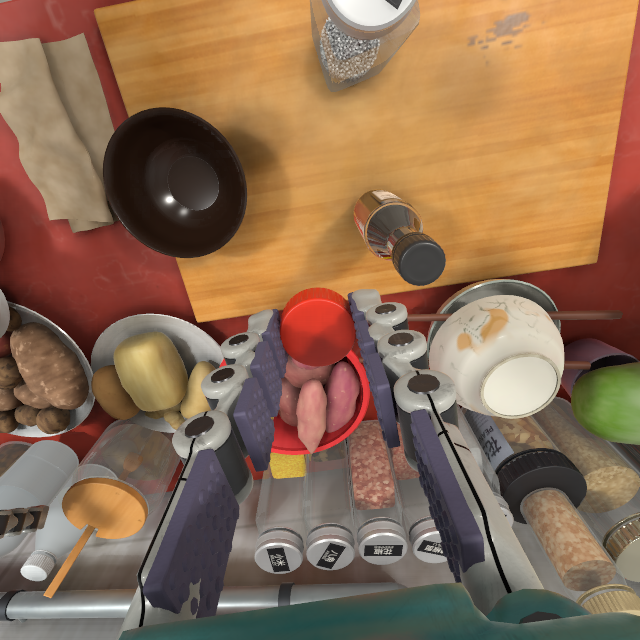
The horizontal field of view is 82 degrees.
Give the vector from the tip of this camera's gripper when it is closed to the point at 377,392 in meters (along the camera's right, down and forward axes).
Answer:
(0.016, 0.010, -0.052)

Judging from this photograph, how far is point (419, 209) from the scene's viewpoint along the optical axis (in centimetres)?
37.3

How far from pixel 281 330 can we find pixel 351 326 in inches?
1.16

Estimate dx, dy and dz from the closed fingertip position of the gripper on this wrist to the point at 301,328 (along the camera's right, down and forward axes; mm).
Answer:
(-7, -6, 5)

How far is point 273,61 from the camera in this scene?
1.051 ft

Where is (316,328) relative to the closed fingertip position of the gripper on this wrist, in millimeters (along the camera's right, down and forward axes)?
(-1, -6, 5)

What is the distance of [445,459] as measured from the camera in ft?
0.23

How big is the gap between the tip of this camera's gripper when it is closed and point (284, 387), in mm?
305

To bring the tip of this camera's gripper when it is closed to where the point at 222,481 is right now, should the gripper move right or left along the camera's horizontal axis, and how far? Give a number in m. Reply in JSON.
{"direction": "left", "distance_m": 0.023}

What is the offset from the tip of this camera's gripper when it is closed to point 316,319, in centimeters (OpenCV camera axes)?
(-0.1, -0.9, 0.4)

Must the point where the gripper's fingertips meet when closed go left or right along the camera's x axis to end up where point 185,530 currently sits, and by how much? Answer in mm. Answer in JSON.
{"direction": "left", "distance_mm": 25}

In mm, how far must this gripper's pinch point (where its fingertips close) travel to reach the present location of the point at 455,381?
255

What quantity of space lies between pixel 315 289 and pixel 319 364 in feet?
0.11

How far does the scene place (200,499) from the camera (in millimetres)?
78

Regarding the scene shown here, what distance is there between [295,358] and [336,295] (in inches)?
1.29

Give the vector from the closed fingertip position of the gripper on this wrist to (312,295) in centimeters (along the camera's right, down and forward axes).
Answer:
(-0.2, -1.9, 0.4)

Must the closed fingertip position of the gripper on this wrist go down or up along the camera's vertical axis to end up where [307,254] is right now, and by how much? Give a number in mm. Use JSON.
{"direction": "up", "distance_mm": 79}

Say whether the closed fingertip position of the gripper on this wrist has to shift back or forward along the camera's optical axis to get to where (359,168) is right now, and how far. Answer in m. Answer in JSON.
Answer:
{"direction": "forward", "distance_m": 0.208}

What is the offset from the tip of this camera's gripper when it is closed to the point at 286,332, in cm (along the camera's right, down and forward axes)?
(-1.3, -0.4, 0.6)

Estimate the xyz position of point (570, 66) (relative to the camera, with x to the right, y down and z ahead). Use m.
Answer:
(0.219, -0.222, 0.323)
